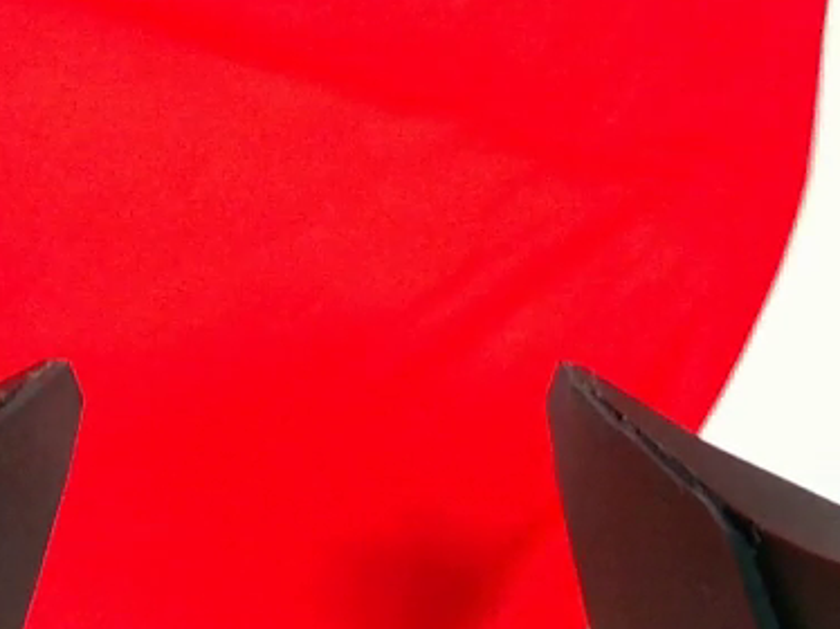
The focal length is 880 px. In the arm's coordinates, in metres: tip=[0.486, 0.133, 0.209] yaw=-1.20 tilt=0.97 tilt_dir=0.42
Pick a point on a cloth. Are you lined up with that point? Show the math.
Cloth: at (311, 120)
Where the gripper would land if it went straight down: (370, 369)
Offset right in the image ≈ -0.025 m
Offset up in the image ≈ 0.099 m
Image right, in the arm's axes = (cos(yaw), sin(yaw)) = (cos(-1.20), sin(-1.20)) = (0.362, -0.932)
Image up, in the arm's axes = (-sin(yaw), cos(yaw)) = (0.932, 0.362)
Move = offset right × image right + offset up × image up = -0.025 × (0.362, -0.932) + 0.099 × (0.932, 0.362) = (0.083, 0.059) m
New position = tip + move = (0.486, 0.133) + (0.083, 0.059) = (0.569, 0.192) m
Distance to move = √(0.083² + 0.059²) = 0.102 m
Lined up (within 0.02 m)? 0.102 ≥ 0.02, so no
